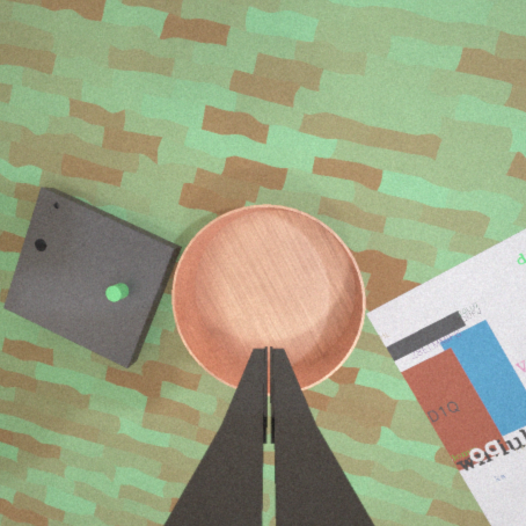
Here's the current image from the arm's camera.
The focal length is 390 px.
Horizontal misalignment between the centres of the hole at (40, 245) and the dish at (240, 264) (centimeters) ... 17.6
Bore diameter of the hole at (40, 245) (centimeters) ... 1.0
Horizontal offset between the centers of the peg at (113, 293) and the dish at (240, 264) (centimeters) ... 11.1
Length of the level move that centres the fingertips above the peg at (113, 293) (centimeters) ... 12.8
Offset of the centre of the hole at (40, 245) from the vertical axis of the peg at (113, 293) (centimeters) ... 7.0
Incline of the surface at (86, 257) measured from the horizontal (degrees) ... 0
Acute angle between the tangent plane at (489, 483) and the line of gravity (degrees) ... 90
